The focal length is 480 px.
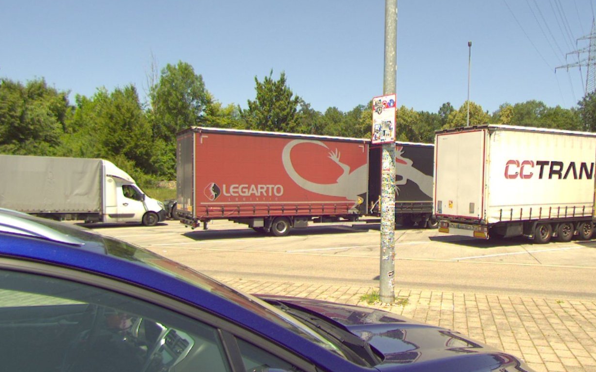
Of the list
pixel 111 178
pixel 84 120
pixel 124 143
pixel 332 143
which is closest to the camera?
pixel 332 143

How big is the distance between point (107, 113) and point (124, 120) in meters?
1.61

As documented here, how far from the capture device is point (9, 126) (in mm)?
38076

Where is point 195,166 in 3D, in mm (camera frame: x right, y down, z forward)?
(-3721, -651, 17642)

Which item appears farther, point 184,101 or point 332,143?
point 184,101

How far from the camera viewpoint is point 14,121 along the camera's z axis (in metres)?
37.4

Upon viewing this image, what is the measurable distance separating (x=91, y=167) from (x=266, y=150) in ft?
29.9

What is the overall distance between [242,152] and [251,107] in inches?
1118

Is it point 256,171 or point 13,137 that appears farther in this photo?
point 13,137

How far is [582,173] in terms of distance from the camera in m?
18.0

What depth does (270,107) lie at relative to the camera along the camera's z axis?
43823 mm

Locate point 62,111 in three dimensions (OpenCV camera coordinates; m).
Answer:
(-22.06, -6.66, 46.47)

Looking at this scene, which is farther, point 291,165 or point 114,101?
point 114,101

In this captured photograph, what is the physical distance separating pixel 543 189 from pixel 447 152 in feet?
12.4

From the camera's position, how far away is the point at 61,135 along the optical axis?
41303 mm

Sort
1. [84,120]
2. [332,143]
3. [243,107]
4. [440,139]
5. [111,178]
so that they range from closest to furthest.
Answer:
1. [440,139]
2. [332,143]
3. [111,178]
4. [84,120]
5. [243,107]

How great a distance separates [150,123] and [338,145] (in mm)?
30113

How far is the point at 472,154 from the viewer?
15.9m

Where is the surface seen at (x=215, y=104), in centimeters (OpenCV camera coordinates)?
(-748, -717, 4454)

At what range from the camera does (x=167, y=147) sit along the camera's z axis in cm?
4193

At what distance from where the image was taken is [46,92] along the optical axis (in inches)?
1850

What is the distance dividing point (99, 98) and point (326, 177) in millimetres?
30533

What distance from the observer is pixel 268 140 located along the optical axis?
18.9m
